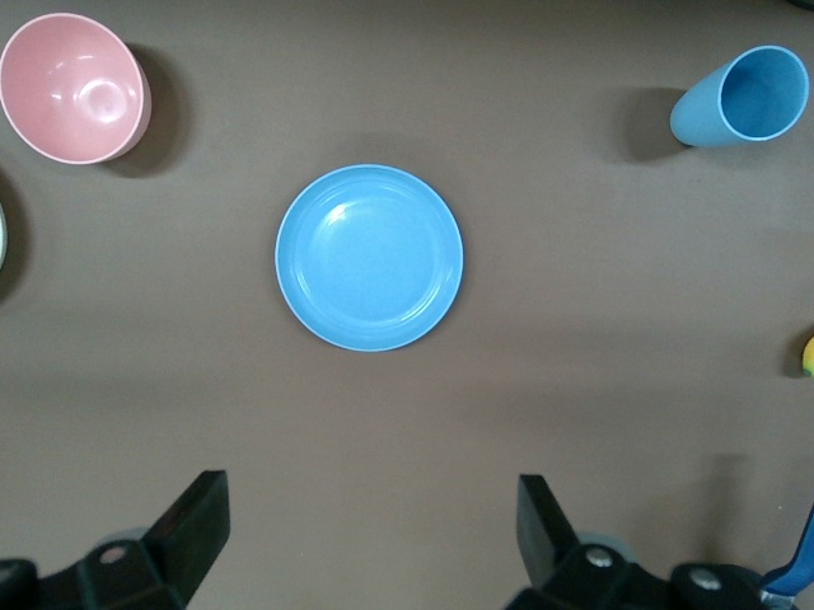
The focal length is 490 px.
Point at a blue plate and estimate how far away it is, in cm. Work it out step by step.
Pixel: (369, 258)
Edges: (275, 257), (463, 257)
Size in the image = 463 - 275 = 188 px
Physical size ≈ 20.2 cm
Distance = focal length × physical size / size in the image = 490 × 20.2 / 188 = 52.6 cm
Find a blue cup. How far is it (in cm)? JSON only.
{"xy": [742, 98], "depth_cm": 48.7}
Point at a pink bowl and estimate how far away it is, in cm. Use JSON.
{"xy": [71, 87], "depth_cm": 50.4}
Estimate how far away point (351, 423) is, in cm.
57.5
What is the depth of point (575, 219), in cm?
54.0
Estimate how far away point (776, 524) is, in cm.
59.8
